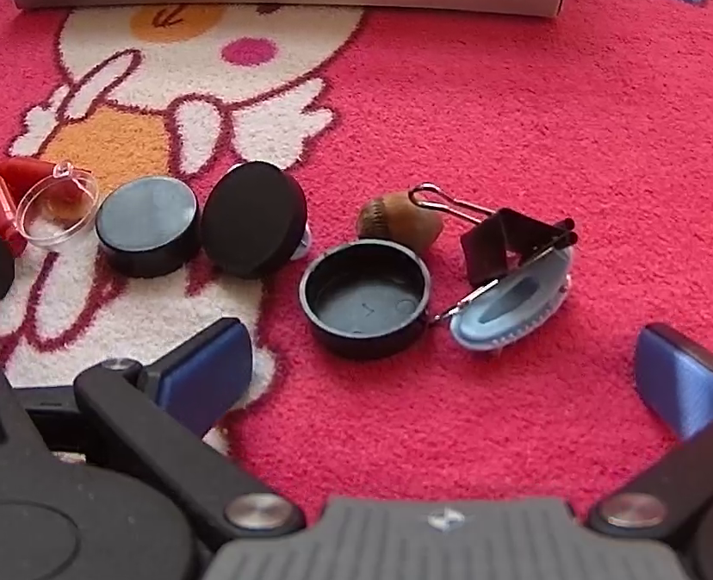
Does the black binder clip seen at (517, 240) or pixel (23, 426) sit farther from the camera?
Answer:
Farther: the black binder clip seen at (517, 240)
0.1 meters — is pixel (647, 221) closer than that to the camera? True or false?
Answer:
false
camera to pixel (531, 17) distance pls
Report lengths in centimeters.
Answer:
Roughly 25.9 centimeters from the viewpoint.
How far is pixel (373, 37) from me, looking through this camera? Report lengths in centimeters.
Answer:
Roughly 25.6 centimeters from the viewpoint.
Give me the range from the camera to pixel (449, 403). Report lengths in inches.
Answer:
6.0 inches from the camera.
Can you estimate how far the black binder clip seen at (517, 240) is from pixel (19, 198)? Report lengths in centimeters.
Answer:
Close to 16.9 centimeters.
